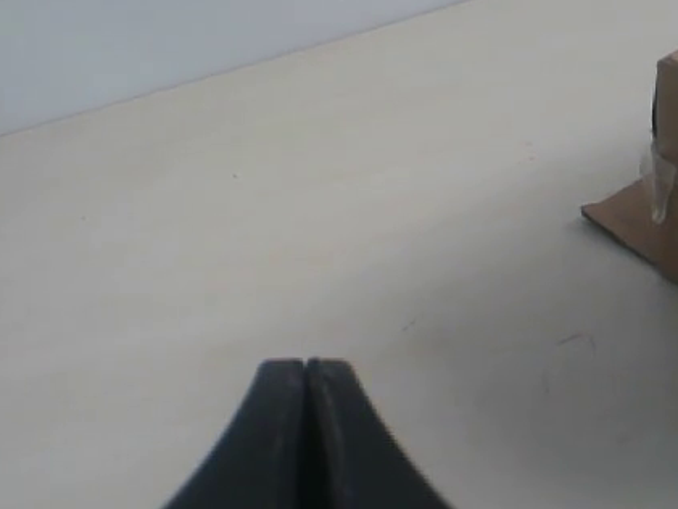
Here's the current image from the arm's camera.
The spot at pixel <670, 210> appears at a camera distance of 32.5 cm.
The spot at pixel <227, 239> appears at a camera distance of 46.6 cm.
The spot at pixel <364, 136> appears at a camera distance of 51.6 cm.
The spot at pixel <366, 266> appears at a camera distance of 41.2 cm.
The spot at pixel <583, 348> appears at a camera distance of 33.4 cm.
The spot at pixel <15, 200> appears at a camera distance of 58.3 cm.
